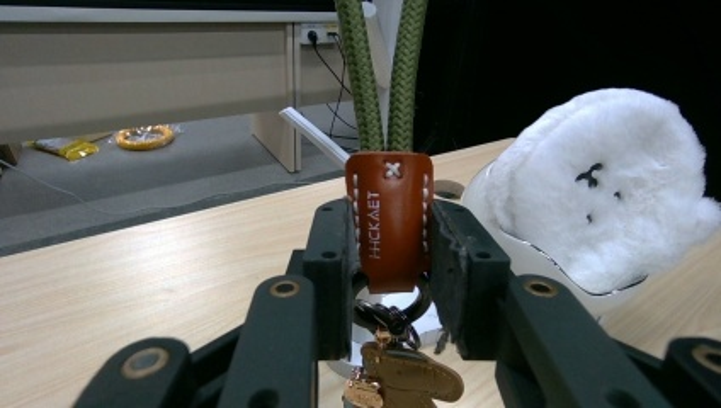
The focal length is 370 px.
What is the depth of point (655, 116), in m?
0.24
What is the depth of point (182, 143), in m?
2.00
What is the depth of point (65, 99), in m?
1.18
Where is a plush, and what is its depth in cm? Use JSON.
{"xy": [592, 192], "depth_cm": 24.1}
